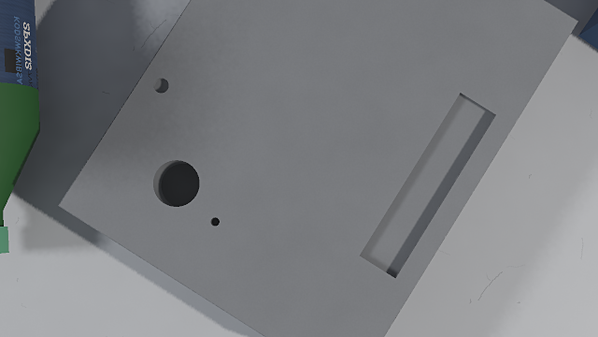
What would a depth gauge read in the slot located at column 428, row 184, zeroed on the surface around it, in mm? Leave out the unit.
4

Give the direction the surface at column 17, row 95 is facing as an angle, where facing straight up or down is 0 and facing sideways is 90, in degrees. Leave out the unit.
60

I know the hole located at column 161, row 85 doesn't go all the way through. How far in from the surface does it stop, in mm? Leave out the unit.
4

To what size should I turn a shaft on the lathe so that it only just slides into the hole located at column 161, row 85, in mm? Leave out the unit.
7

